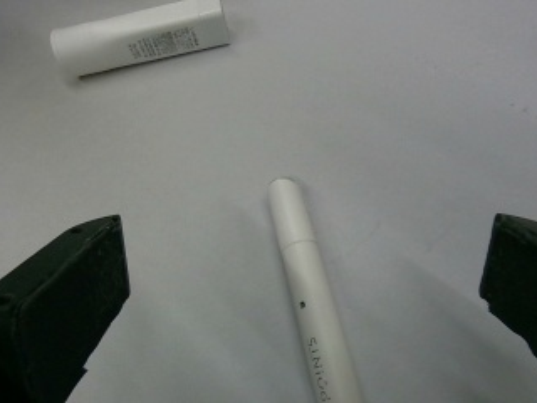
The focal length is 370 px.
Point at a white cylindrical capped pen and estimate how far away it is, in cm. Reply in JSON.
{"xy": [309, 294], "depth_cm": 11.1}
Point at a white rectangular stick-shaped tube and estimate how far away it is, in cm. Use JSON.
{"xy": [140, 39], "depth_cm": 18.4}
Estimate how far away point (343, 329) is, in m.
0.12
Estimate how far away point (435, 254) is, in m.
0.12
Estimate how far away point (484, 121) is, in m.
0.15
